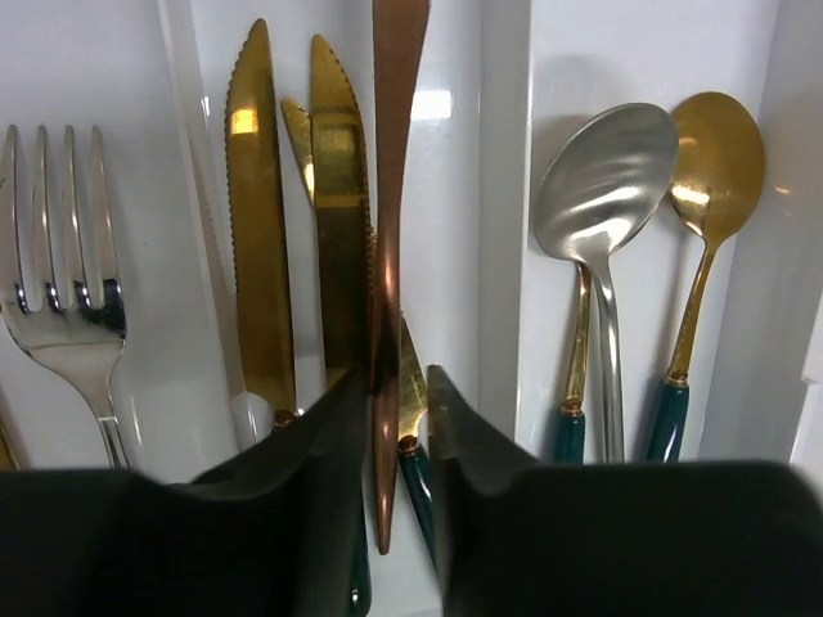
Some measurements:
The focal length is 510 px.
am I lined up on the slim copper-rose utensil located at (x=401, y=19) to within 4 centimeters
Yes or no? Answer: no
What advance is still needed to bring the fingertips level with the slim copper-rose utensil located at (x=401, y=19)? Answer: 5.3 centimeters
